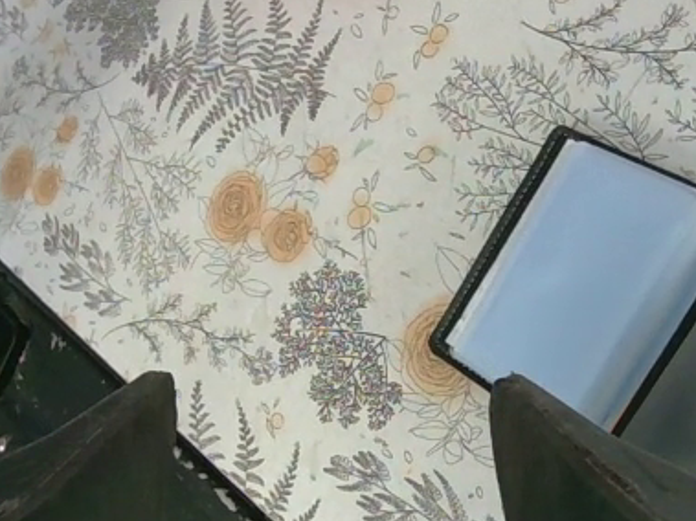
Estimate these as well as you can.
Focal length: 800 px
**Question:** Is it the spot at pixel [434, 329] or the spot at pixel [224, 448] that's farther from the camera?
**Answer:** The spot at pixel [224, 448]

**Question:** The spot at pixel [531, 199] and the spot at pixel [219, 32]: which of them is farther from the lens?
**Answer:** The spot at pixel [219, 32]

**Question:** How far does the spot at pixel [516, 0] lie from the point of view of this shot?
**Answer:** 350 mm

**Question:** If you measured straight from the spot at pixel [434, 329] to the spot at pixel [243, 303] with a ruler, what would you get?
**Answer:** 113 mm

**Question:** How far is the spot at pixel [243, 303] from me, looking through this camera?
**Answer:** 397 mm

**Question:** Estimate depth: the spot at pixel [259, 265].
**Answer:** 397 mm

